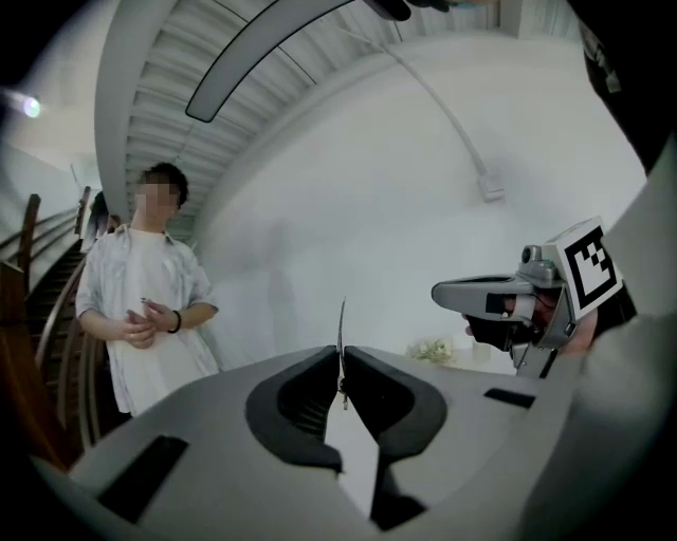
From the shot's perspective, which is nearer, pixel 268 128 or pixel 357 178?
pixel 357 178

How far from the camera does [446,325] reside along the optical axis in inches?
20.28

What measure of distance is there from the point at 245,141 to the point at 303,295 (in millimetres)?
1557

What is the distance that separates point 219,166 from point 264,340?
73.01 inches

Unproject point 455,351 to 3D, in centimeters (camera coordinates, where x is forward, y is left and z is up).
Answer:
(48.1, -43.8, -31.1)

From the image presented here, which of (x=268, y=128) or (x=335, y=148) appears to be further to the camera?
(x=268, y=128)

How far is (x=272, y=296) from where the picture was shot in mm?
1010

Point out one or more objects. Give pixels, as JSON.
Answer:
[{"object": "stick", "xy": [342, 322]}]

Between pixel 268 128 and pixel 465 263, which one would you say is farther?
pixel 268 128

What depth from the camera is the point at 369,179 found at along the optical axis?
641 millimetres

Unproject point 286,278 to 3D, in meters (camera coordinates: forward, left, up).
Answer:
(0.929, 0.316, -0.058)

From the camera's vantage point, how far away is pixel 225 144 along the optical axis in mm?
1093

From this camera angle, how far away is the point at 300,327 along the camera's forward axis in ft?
2.92

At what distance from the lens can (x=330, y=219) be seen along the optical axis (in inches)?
29.61

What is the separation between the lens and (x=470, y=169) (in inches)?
17.13

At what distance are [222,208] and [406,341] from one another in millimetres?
1980

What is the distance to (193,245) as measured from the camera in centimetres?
216.0

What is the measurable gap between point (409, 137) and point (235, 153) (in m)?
1.66
